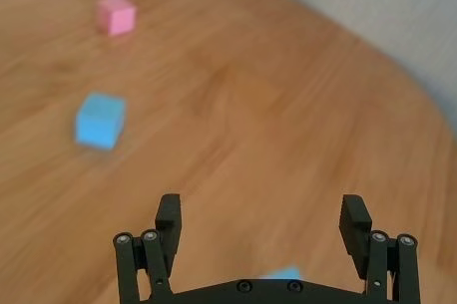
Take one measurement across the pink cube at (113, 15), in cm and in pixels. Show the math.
Actual span ≈ 4.1 cm
Endpoints: (98, 15), (135, 15)
Apparent span = 135 − 98 = 37 px
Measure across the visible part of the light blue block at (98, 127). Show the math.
Actual span ≈ 4.5 cm
Endpoints: (94, 147), (105, 94)
Apparent span = √((105 − 94)² + (147 − 94)²) = 54 px
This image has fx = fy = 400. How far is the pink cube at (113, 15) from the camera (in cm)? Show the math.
Depth = focal length × actual span / apparent span = 400 × 4.1 / 37 = 44.3 cm
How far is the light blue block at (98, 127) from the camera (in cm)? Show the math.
Depth = focal length × actual span / apparent span = 400 × 4.5 / 54 = 33.3 cm
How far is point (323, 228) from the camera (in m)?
0.32
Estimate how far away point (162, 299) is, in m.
0.11
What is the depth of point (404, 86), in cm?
53.5
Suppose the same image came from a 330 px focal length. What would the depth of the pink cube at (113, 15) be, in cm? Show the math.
Depth = focal length × actual span / apparent span = 330 × 4.1 / 37 = 36.6 cm
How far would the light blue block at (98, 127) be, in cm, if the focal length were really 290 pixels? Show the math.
Depth = focal length × actual span / apparent span = 290 × 4.5 / 54 = 24.2 cm
